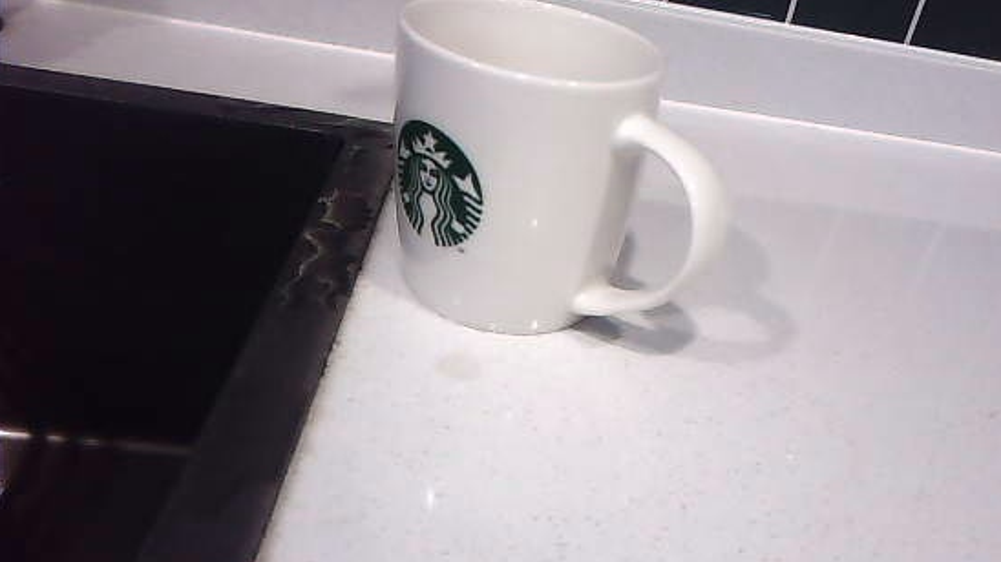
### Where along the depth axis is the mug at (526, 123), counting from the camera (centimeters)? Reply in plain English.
The mug at (526, 123) has a depth from the camera of 23.9 cm.

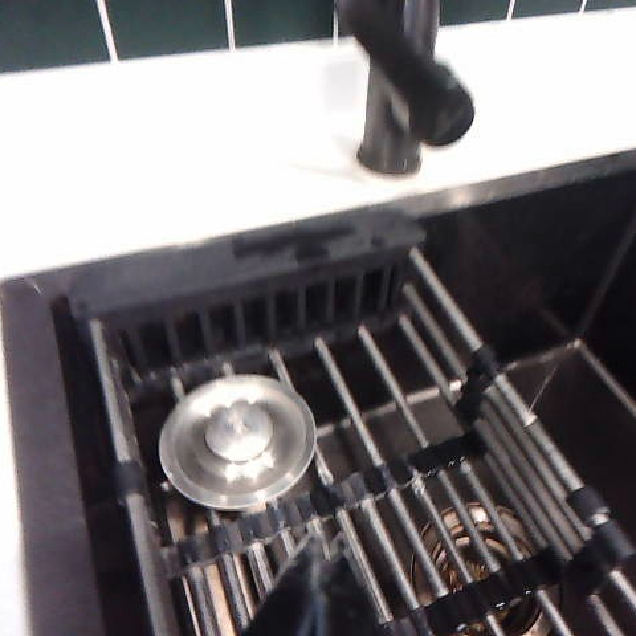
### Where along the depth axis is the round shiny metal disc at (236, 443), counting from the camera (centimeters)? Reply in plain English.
The round shiny metal disc at (236, 443) has a depth from the camera of 33.4 cm.

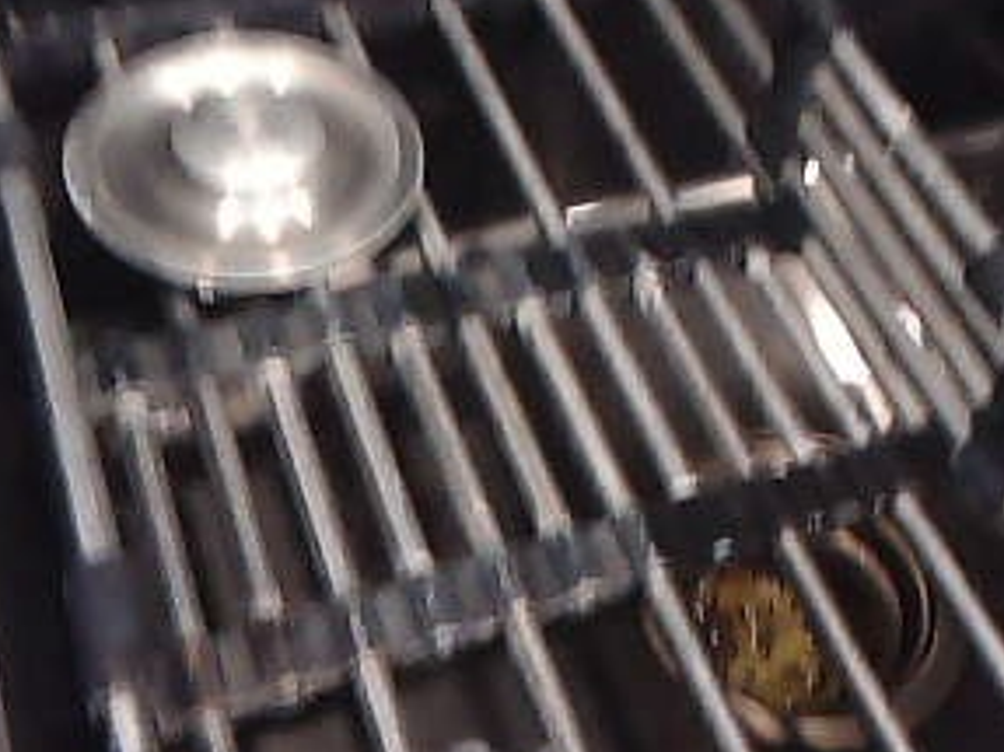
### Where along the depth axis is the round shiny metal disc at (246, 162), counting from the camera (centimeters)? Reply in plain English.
The round shiny metal disc at (246, 162) has a depth from the camera of 38.8 cm.

